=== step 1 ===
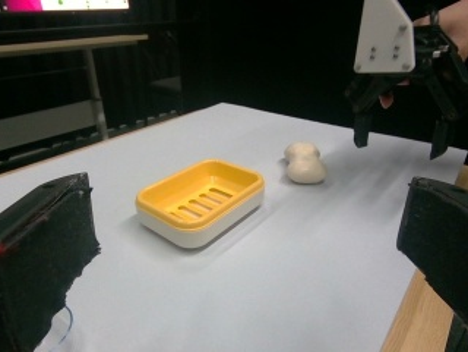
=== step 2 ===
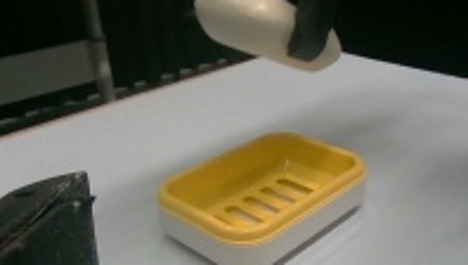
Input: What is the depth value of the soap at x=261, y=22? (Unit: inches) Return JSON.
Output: {"result_in": 10.1}
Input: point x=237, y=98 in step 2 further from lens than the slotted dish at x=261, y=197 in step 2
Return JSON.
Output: {"result": true}
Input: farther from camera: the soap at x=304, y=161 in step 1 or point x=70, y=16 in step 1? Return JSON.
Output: {"result": "point x=70, y=16 in step 1"}
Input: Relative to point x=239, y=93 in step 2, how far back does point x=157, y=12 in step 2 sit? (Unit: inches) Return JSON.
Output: {"result_in": 70.4}
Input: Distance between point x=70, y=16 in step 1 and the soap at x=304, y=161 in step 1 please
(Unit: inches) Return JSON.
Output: {"result_in": 74.1}
